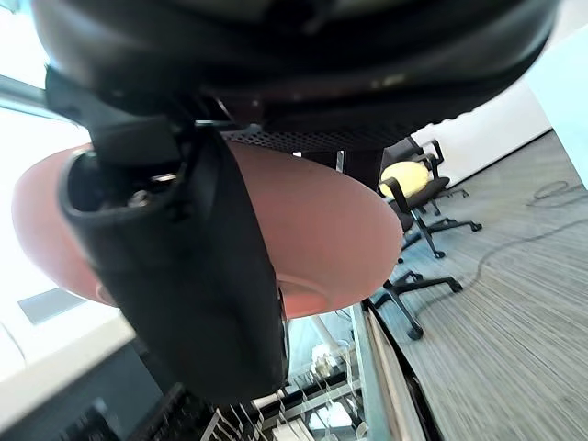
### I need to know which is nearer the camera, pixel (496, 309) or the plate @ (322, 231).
It's the plate @ (322, 231).

